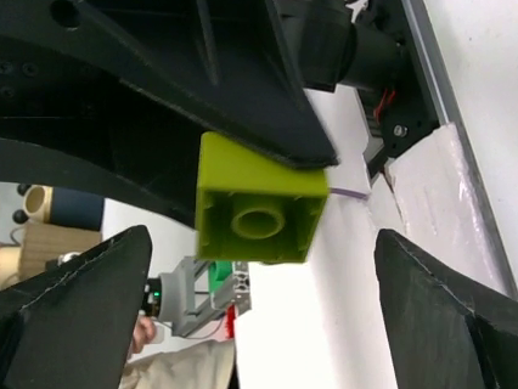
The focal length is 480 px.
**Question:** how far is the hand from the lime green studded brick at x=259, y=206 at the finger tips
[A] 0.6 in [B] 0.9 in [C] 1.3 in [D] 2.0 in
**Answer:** [C] 1.3 in

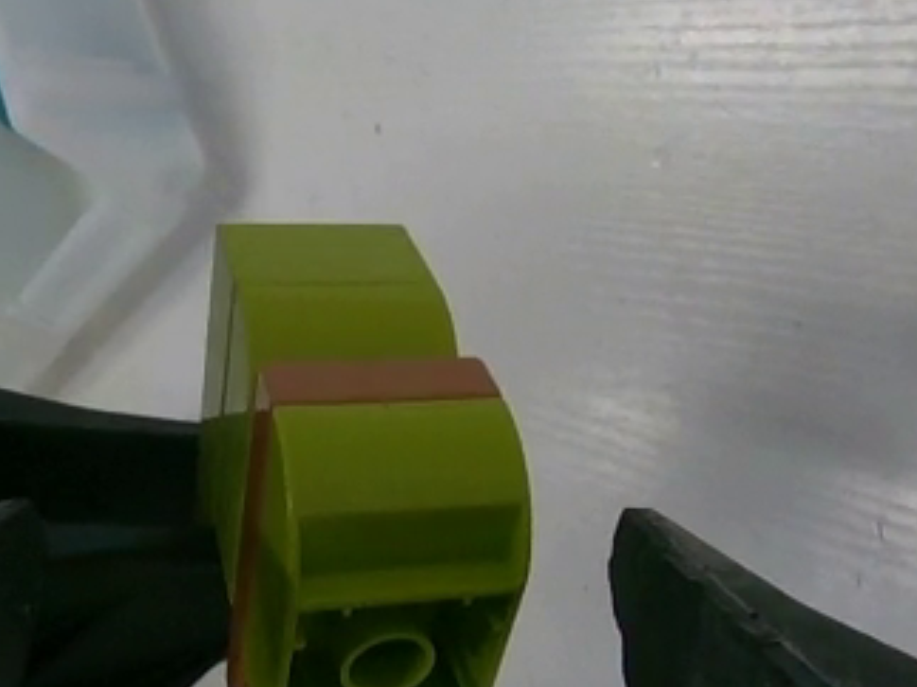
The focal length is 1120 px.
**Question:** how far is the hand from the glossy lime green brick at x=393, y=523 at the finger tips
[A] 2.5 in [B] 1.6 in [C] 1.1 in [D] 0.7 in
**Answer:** [D] 0.7 in

